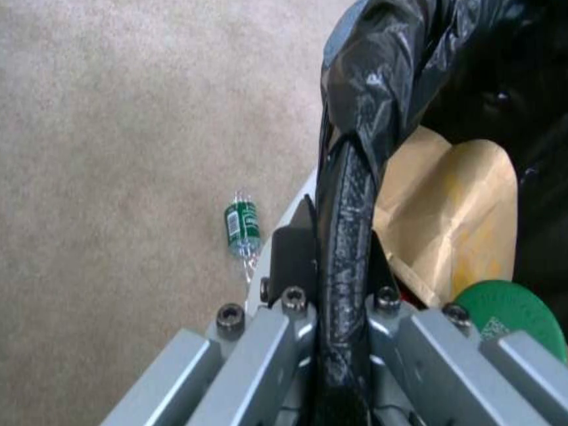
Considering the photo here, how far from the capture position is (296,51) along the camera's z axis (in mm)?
977

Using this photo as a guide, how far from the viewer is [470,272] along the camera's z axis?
0.152 metres

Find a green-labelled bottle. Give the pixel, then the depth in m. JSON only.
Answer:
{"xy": [242, 230], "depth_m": 0.567}

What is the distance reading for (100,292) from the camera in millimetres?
491

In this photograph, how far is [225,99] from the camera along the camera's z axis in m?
0.772

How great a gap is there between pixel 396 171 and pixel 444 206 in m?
0.031

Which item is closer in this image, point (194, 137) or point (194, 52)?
point (194, 137)

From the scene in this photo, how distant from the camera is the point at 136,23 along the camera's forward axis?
30.26 inches

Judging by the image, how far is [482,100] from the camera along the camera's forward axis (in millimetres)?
175

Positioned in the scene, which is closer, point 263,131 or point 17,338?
point 17,338

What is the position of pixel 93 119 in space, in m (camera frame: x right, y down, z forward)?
(-0.364, -0.134, 0.615)

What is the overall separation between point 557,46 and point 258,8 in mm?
960

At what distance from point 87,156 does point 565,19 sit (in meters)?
0.649

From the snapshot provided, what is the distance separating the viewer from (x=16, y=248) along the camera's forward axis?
474mm

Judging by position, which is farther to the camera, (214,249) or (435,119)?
(214,249)

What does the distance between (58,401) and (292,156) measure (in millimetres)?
557

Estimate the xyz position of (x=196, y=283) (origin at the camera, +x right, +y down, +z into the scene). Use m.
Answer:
(-0.150, 0.092, 0.553)

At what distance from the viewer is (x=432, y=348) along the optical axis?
0.069 metres
